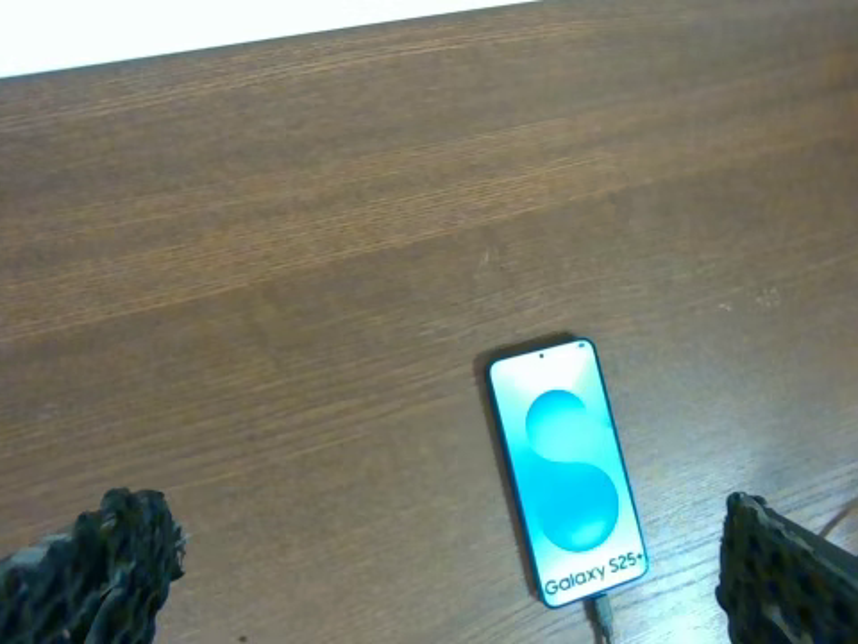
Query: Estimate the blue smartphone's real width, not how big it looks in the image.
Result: Just about 74 mm.
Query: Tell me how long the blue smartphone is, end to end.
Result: It's about 156 mm long.
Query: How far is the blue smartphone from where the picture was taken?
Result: Roughly 370 mm from the viewpoint.
